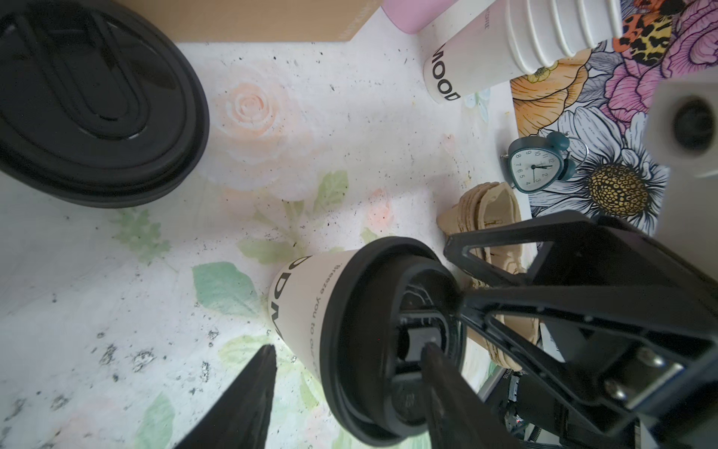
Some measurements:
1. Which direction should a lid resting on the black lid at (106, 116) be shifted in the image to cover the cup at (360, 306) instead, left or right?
Right
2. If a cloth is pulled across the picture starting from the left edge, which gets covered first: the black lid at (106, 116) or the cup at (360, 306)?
The black lid
